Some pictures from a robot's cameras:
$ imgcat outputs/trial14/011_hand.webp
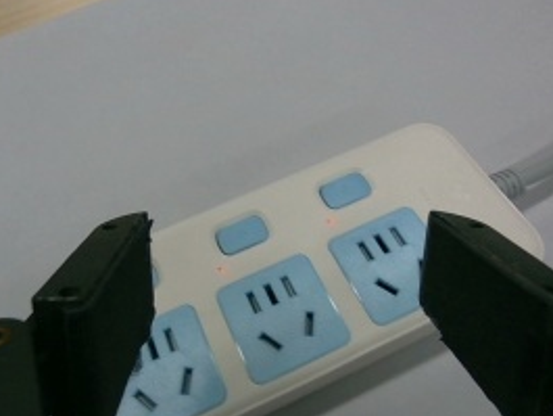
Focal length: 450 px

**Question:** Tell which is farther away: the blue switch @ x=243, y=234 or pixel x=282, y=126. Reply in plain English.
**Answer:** Pixel x=282, y=126 sits farther back.

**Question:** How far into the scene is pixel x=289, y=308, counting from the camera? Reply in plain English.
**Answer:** Roughly 14.8 centimeters from the viewpoint.

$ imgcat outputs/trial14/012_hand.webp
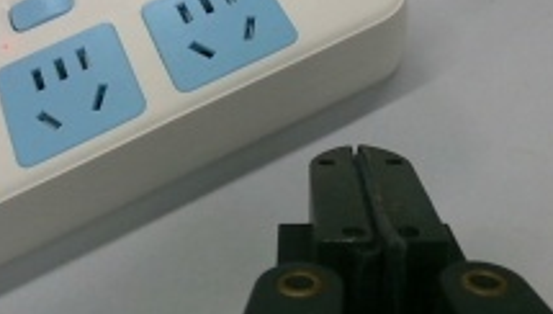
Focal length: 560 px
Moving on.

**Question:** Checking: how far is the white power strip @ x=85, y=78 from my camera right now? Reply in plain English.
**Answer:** Somewhere near 14.8 centimeters.

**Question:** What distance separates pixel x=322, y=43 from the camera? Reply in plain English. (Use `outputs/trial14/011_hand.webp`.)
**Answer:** 25.8 centimeters or so.

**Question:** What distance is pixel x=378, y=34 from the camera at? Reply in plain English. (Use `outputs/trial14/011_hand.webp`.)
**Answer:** Estimated at 25.9 centimeters.

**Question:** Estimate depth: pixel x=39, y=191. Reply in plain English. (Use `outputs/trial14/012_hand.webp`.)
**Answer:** It's 13.8 centimeters away.

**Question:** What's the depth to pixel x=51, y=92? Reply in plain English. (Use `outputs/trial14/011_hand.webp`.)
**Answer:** Around 24.9 centimeters.

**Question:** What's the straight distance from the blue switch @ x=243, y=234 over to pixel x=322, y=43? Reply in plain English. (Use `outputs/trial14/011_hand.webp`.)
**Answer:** About 14.5 centimeters.

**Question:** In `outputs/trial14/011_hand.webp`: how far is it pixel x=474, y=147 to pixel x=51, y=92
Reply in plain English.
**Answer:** Close to 22.5 centimeters.

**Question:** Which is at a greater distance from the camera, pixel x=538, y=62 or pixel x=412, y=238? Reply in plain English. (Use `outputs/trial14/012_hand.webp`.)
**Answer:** Pixel x=538, y=62, by depth.

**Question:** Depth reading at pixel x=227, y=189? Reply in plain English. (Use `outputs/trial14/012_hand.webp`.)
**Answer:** Looks like 16.2 centimeters.

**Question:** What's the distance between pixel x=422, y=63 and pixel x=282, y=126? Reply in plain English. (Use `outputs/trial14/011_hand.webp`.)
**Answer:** Close to 8.5 centimeters.

